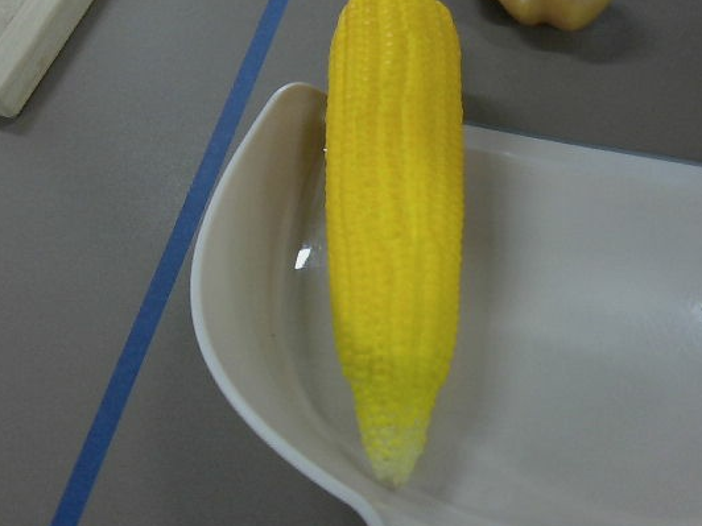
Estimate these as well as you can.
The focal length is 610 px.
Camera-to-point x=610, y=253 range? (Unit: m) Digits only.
0.229
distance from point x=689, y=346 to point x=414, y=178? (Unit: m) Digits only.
0.113
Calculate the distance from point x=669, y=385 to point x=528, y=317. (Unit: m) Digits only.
0.052
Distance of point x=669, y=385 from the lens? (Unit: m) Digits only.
0.206
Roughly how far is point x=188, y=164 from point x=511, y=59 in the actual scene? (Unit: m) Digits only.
0.154
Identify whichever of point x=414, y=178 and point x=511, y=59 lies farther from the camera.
point x=511, y=59
